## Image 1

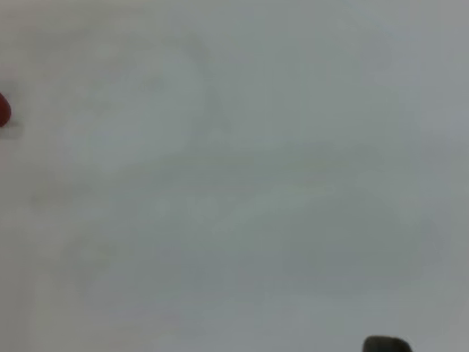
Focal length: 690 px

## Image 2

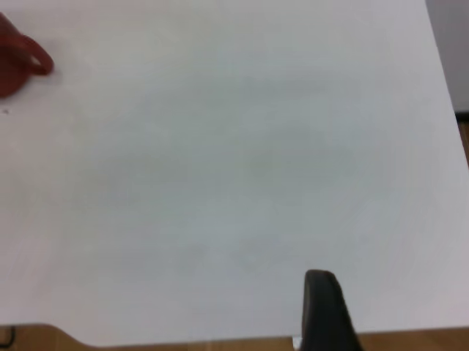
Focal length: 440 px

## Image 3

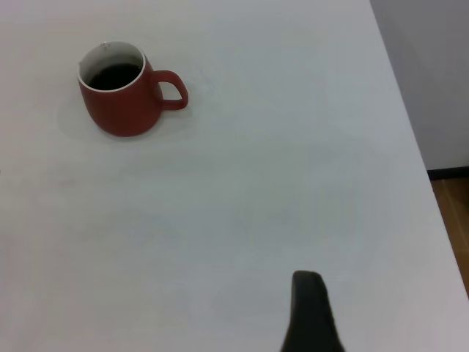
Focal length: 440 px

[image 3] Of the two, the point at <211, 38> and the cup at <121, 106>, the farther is the point at <211, 38>.
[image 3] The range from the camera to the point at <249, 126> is 0.579m.
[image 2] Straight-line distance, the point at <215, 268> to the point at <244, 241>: 0.032m.
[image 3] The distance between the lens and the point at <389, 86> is 0.608m.
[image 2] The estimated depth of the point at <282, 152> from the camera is 0.386m.
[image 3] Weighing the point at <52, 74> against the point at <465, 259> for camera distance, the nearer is the point at <52, 74>.
